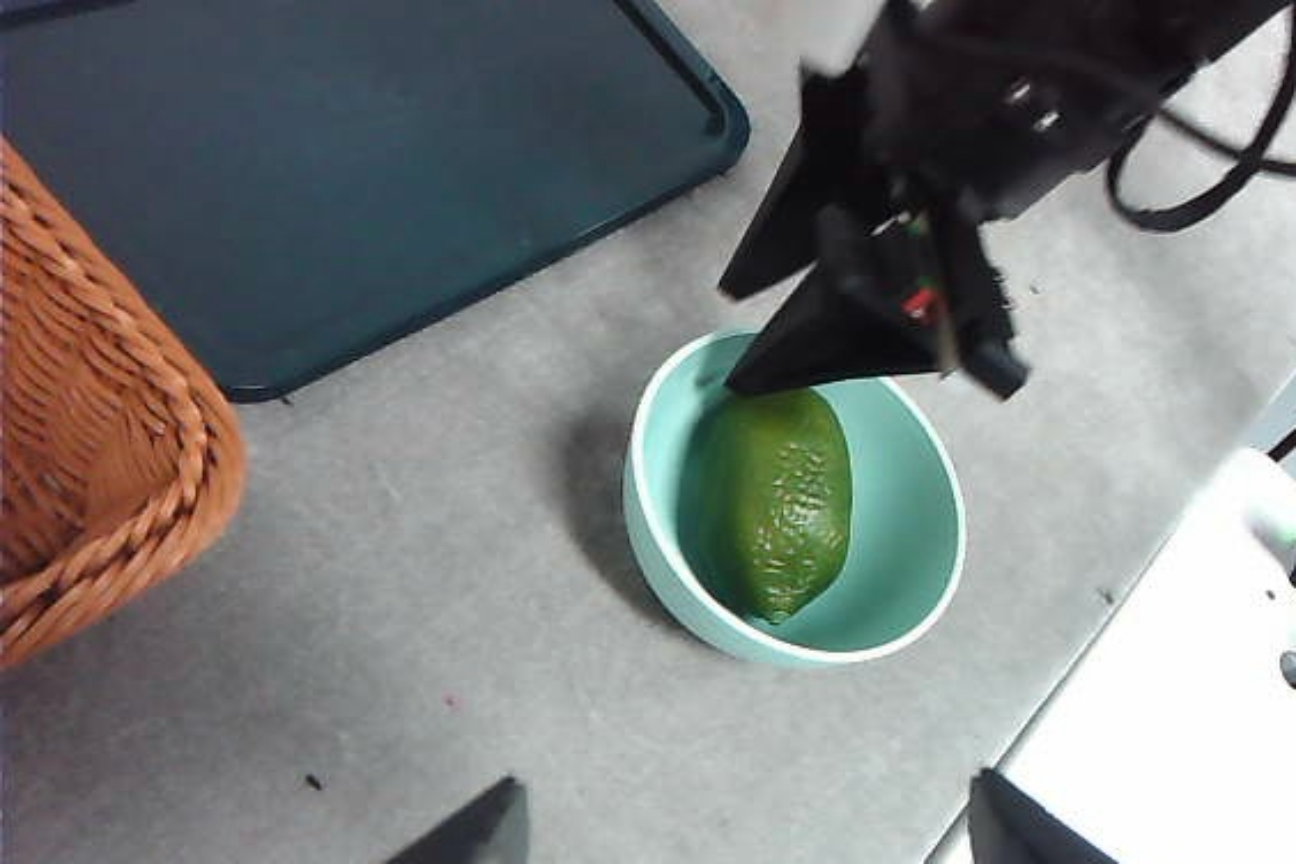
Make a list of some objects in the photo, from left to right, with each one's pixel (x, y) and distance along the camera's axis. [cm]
- brown wicker basket: [122, 460]; 26.8 cm
- dark blue tray: [297, 189]; 36.3 cm
- green avocado: [770, 502]; 34.5 cm
- mint green bowl: [901, 571]; 36.7 cm

